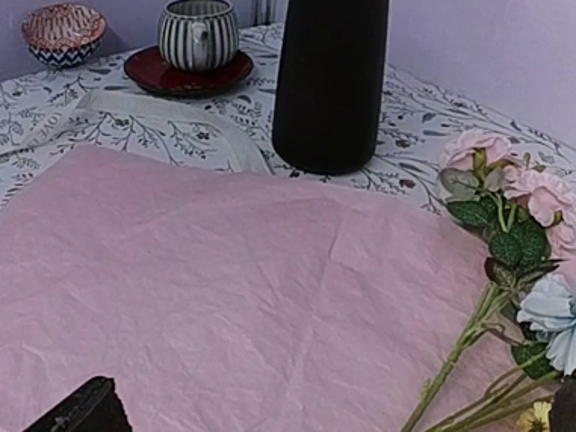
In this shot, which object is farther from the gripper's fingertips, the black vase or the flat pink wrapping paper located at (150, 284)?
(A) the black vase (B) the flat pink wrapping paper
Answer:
A
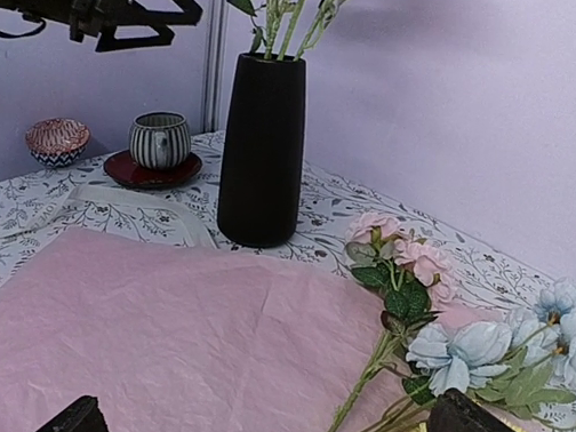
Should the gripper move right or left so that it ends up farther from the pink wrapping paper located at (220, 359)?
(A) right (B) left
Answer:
A
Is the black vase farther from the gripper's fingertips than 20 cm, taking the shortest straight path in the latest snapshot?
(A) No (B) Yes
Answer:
B
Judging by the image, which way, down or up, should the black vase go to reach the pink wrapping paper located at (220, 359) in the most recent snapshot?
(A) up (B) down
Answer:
B
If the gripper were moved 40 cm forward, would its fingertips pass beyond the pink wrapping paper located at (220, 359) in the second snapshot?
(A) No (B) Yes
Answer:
B
